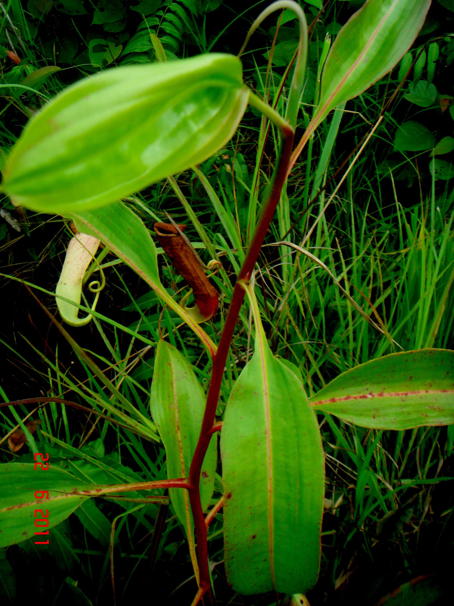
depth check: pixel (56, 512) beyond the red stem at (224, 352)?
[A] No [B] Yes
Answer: [B]
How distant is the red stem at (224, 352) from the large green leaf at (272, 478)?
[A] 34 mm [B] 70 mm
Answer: [B]
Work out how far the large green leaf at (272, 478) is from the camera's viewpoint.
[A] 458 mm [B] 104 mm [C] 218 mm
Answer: [C]
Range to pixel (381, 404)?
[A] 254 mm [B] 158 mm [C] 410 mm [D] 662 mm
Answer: [A]
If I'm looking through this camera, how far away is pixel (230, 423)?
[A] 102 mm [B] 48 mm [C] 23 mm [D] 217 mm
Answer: [D]
